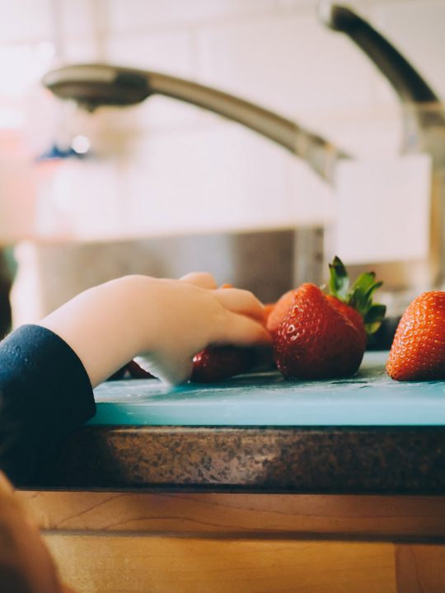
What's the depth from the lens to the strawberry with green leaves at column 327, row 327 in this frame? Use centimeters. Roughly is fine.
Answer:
about 34 cm
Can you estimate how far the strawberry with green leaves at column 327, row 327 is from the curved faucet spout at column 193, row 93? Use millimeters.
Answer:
about 245 mm
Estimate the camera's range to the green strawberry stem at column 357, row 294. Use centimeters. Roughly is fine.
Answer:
about 39 cm
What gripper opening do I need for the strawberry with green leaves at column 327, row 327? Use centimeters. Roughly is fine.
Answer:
about 4 cm
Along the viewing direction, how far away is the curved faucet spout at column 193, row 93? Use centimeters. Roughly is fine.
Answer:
about 54 cm
